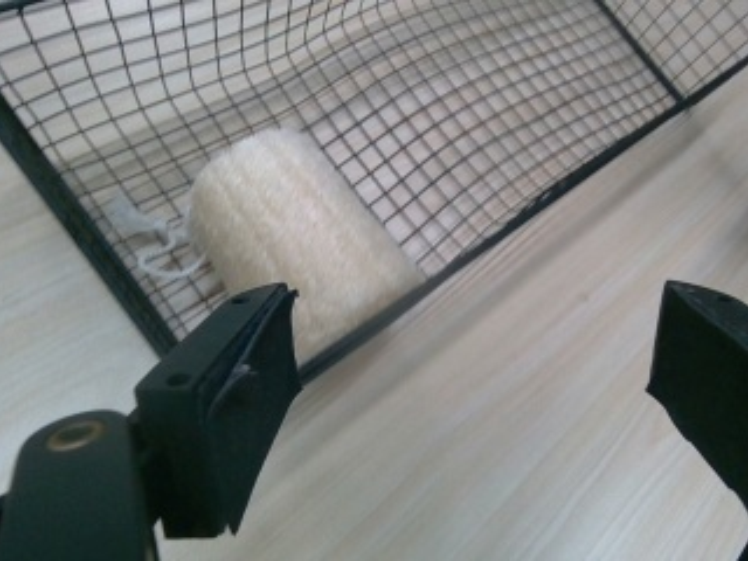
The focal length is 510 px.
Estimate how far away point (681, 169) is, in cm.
34.0
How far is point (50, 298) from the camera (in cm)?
19.8
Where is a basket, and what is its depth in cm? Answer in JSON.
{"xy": [468, 101], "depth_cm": 30.0}
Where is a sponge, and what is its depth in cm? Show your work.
Pixel: (281, 225)
Edge pixels: (220, 154), (359, 324)
Apparent size = √((359 − 220)² + (324 − 154)²) = 220 px
Real size ≈ 7.9 cm
Distance from the camera = focal length × real size ÷ apparent size = 510 × 7.9 ÷ 220 = 18.3 cm
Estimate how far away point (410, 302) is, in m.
0.183
